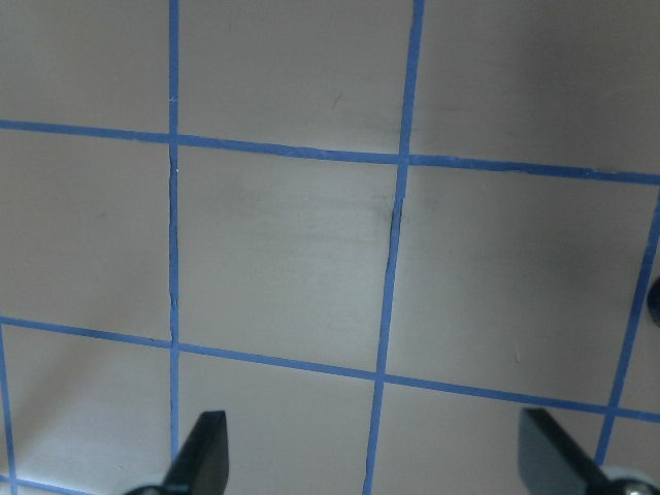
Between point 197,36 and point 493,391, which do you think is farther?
point 493,391

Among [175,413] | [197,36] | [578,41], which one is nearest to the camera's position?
[578,41]

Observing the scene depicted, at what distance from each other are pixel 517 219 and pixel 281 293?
0.255 m

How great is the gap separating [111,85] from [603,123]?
1.594 feet

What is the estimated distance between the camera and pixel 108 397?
59.0 centimetres

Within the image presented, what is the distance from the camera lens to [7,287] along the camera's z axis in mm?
576

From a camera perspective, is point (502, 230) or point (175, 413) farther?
point (175, 413)

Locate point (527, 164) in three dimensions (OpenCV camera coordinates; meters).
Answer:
(0.182, -0.078, 0.451)

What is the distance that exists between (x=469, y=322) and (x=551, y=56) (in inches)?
10.40

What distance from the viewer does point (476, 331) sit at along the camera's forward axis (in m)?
0.496

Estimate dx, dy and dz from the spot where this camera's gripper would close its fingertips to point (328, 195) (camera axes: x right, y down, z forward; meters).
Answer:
(-0.018, -0.111, 0.328)

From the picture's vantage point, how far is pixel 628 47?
1.365ft

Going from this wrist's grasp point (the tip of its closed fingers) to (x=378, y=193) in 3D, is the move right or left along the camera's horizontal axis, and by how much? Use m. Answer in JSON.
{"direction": "right", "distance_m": 0.033}

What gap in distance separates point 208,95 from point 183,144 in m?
0.059

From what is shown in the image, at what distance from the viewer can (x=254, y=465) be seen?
22.75 inches

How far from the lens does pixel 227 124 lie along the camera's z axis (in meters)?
0.488

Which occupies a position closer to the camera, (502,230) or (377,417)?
(502,230)

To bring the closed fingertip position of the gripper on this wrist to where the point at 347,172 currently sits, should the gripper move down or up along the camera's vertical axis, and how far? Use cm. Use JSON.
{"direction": "up", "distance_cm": 13.3}

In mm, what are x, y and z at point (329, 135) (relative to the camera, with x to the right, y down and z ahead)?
(-5, -111, 475)

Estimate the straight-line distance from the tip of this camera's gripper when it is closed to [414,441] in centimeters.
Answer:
41.6

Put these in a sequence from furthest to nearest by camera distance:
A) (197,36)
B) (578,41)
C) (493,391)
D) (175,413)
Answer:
(175,413) → (493,391) → (197,36) → (578,41)

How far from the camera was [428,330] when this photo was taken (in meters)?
0.504

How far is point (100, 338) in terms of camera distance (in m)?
0.573

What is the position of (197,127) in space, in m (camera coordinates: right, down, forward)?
(-0.142, -0.124, 0.494)

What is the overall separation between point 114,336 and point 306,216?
0.281 m

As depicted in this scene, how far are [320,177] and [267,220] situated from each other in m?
0.073

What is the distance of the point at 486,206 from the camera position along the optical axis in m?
0.466
